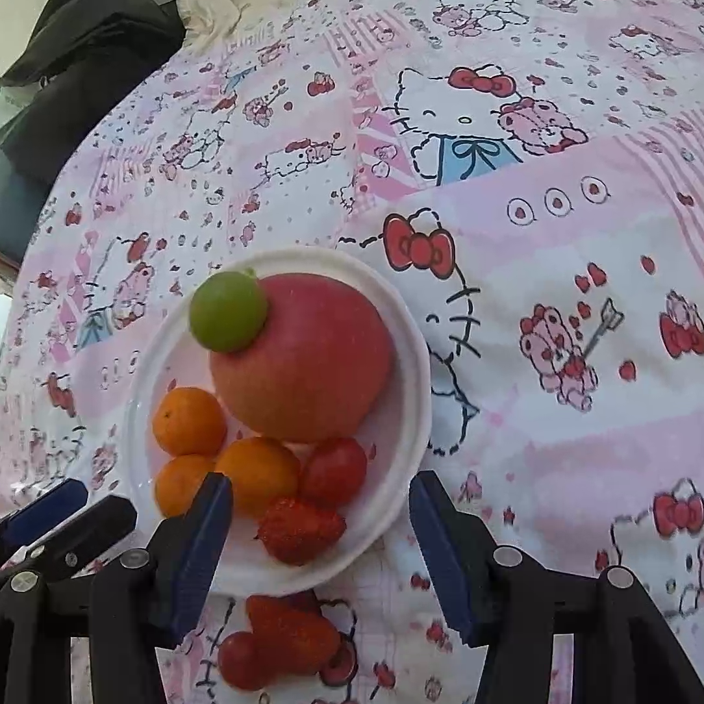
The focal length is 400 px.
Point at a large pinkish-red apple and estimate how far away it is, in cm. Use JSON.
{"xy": [312, 373], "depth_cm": 15.7}
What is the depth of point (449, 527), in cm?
8.9
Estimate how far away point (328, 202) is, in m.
0.24
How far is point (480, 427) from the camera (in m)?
0.16
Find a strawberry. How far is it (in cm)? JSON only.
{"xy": [295, 532], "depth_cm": 15.8}
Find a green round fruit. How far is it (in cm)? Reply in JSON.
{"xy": [230, 303], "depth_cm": 14.7}
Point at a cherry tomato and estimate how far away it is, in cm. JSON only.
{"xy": [334, 470], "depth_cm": 17.5}
